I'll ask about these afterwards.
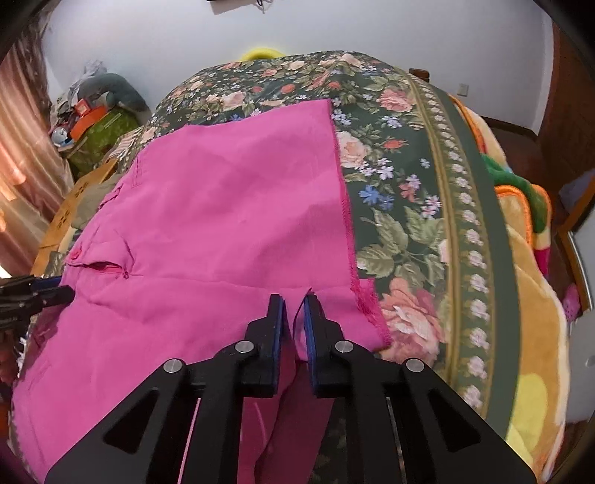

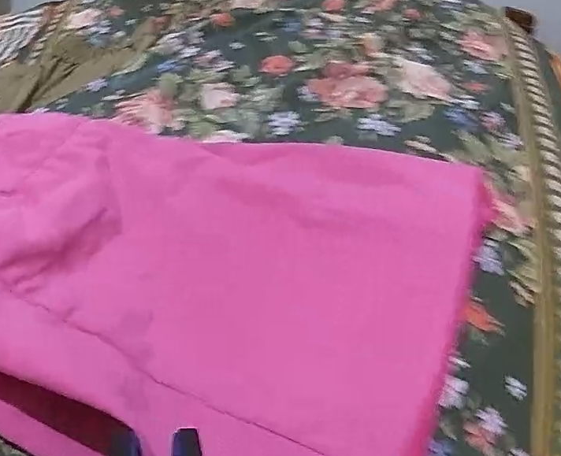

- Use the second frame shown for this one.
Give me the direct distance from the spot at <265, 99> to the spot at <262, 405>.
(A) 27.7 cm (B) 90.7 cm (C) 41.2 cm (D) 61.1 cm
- (A) 27.7 cm
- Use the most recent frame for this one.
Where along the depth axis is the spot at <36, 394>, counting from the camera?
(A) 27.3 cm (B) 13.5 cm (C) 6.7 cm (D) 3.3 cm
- (B) 13.5 cm
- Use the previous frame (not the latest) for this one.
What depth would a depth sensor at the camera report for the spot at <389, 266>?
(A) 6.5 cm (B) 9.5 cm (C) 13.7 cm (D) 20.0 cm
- (C) 13.7 cm
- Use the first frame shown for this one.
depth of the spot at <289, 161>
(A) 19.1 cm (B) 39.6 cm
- (A) 19.1 cm
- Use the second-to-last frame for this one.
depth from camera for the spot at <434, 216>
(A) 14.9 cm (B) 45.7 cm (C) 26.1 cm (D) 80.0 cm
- (A) 14.9 cm
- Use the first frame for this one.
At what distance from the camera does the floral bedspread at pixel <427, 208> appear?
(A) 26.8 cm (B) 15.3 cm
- (B) 15.3 cm
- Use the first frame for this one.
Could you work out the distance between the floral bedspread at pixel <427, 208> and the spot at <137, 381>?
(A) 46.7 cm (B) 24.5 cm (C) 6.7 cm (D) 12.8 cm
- (B) 24.5 cm
